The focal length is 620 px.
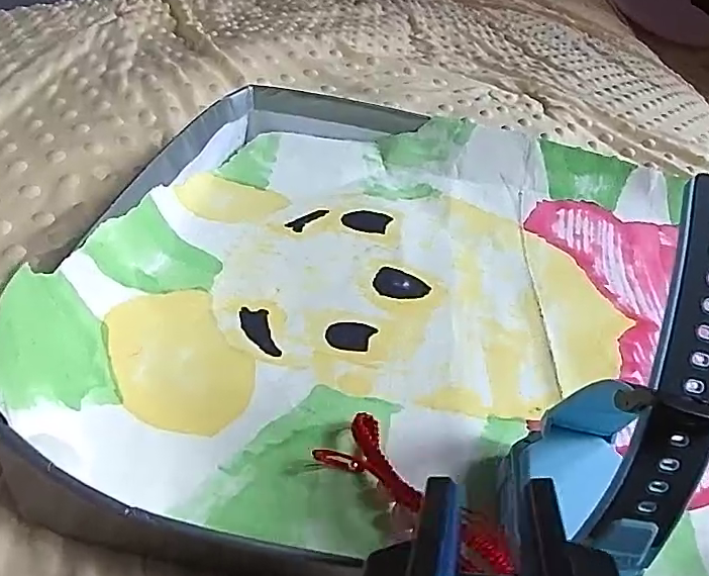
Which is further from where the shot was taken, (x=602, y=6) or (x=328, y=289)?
(x=602, y=6)

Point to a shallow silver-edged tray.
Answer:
(114, 495)

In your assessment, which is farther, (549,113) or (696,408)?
(549,113)

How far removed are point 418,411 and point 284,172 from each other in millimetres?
153

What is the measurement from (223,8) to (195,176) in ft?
1.40

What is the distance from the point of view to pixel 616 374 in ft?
0.73

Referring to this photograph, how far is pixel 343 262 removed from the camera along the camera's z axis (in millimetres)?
251

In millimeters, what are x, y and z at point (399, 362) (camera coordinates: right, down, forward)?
(15, 25, 208)

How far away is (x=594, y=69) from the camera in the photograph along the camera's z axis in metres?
0.62

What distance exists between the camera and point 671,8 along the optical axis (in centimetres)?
121.0

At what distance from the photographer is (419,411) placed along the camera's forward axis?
0.19 meters

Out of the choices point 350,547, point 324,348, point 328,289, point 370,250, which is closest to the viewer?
point 350,547

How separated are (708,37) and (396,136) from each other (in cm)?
125.4

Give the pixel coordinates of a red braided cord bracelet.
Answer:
(388,474)

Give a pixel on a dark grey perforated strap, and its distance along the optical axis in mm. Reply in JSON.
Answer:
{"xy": [689, 352], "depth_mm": 110}

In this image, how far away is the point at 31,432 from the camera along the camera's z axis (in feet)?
0.42

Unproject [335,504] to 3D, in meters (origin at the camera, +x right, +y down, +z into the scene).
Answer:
(-0.006, 0.057, 0.158)

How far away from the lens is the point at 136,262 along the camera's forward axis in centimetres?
20.8

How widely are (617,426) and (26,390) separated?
158 mm

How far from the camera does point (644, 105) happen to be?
0.55m
